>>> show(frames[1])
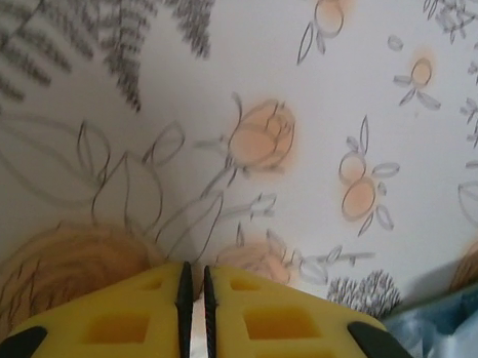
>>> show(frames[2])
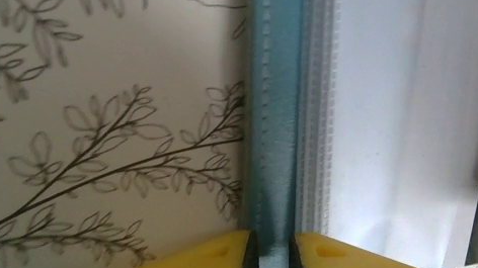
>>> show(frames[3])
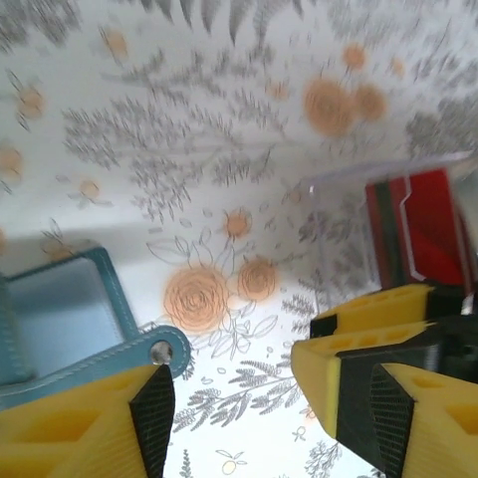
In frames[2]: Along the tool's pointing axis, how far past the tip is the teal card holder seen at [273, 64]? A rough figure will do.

12 millimeters.

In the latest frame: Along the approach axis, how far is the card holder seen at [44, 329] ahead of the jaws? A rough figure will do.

86 millimeters.

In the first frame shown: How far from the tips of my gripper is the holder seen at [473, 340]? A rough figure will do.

95 millimeters.

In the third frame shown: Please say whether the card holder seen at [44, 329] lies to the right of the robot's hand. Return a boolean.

False

